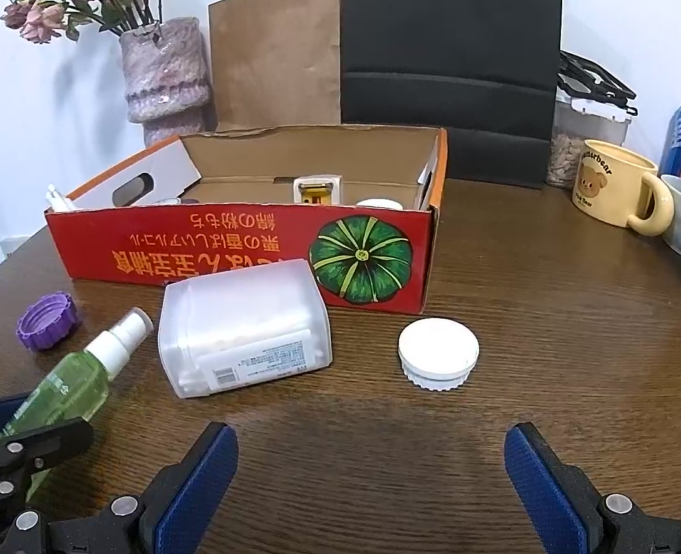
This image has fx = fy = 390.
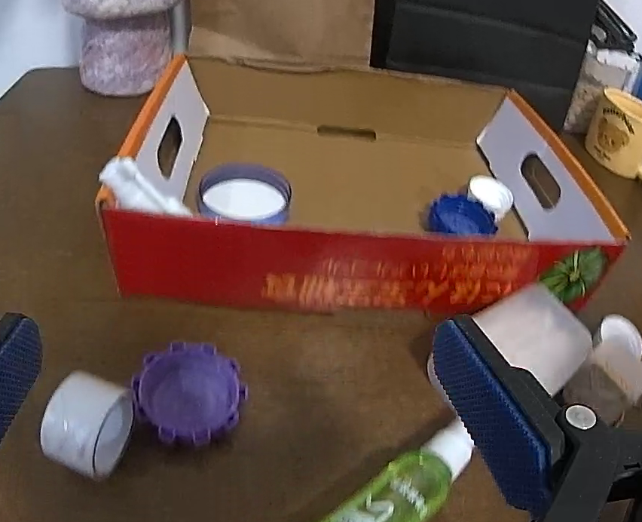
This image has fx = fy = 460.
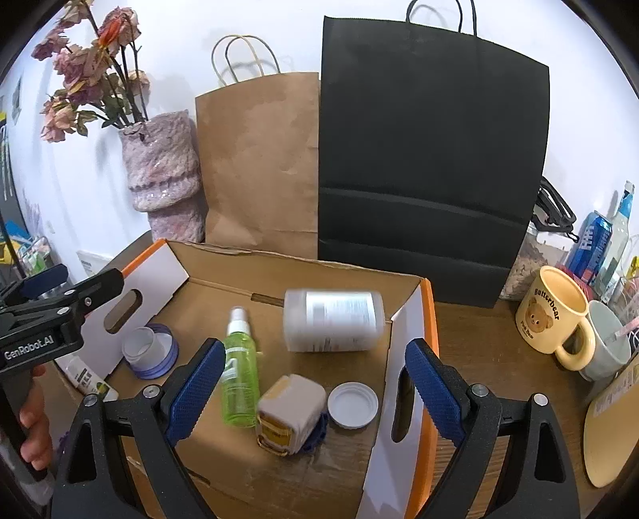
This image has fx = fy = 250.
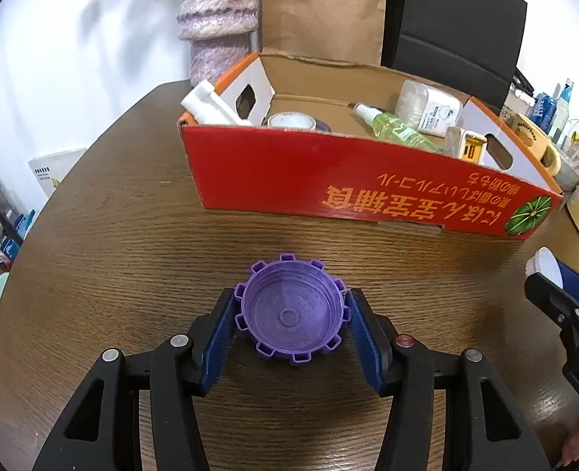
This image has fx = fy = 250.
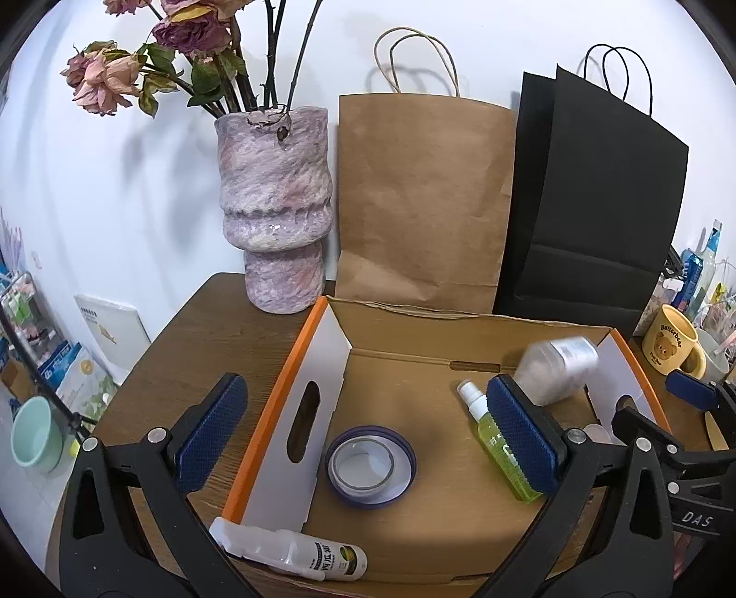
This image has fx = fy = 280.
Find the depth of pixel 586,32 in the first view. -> From the look of it, pixel 586,32 in the first view is 37.8 cm from the camera.
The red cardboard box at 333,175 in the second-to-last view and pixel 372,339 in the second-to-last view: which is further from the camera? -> Comparing the red cardboard box at 333,175 in the second-to-last view with pixel 372,339 in the second-to-last view, the object at greater depth is the red cardboard box at 333,175 in the second-to-last view.
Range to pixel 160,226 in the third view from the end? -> Looking through the camera, pixel 160,226 in the third view from the end is about 34.3 cm away.
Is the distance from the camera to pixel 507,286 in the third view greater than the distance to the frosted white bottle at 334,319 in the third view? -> yes
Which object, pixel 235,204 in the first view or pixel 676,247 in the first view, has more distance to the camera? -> Of pixel 235,204 in the first view and pixel 676,247 in the first view, the more distant from the viewpoint is pixel 676,247 in the first view.
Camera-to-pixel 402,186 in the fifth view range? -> Pixel 402,186 in the fifth view appears at a camera distance of 29.2 cm.
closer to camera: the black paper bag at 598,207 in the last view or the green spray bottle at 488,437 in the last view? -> Of the black paper bag at 598,207 in the last view and the green spray bottle at 488,437 in the last view, nearest the camera position is the green spray bottle.
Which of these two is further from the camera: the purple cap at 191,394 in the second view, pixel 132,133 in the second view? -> Measured from the camera, the farther of the purple cap at 191,394 in the second view and pixel 132,133 in the second view is pixel 132,133 in the second view.
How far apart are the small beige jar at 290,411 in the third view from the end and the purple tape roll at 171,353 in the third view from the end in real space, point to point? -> Between the small beige jar at 290,411 in the third view from the end and the purple tape roll at 171,353 in the third view from the end, the distance is 15.3 cm.
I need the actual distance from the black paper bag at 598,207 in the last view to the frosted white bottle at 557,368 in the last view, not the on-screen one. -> The distance separating the black paper bag at 598,207 in the last view and the frosted white bottle at 557,368 in the last view is roughly 18.1 cm.
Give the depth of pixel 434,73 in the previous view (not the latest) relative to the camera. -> The estimated depth of pixel 434,73 in the previous view (not the latest) from the camera is 28.2 cm.
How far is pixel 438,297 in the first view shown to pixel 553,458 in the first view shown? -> Straight-line distance, pixel 438,297 in the first view shown to pixel 553,458 in the first view shown: 16.9 cm.
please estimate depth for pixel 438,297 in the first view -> From where the picture was taken, pixel 438,297 in the first view is about 24.4 cm away.
